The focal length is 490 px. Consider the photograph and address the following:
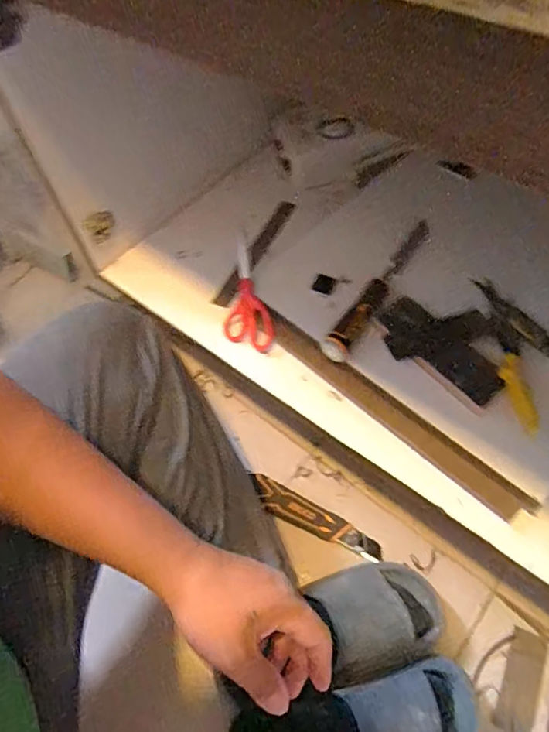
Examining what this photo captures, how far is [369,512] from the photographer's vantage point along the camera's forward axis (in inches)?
28.48

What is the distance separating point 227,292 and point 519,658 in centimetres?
62.7

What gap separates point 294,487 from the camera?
0.752m

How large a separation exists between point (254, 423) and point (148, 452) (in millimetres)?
329

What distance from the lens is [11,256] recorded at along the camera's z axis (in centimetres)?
104.9

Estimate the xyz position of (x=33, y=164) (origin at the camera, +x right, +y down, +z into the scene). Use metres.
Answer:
(-0.429, -0.359, 0.873)

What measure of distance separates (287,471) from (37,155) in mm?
693

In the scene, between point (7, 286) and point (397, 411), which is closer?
point (397, 411)

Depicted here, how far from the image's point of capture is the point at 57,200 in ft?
3.141

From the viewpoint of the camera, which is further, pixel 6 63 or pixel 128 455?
pixel 6 63

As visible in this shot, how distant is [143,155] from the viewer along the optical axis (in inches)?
35.97

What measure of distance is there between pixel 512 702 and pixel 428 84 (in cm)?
87.1

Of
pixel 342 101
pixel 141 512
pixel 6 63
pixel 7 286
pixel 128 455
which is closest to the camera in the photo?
pixel 141 512

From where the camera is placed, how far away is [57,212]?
982mm

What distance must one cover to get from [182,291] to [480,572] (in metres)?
0.603

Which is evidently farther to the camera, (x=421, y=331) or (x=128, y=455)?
(x=421, y=331)

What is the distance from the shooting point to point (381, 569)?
642 millimetres

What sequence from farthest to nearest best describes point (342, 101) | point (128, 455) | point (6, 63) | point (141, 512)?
1. point (342, 101)
2. point (6, 63)
3. point (128, 455)
4. point (141, 512)

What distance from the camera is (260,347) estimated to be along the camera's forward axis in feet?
2.300

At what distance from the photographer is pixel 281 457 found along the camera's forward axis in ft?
2.555

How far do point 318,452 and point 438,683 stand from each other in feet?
1.080

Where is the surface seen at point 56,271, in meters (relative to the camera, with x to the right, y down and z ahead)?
(-0.490, -0.211, 1.099)

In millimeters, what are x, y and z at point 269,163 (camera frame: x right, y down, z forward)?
(-9, -373, 906)
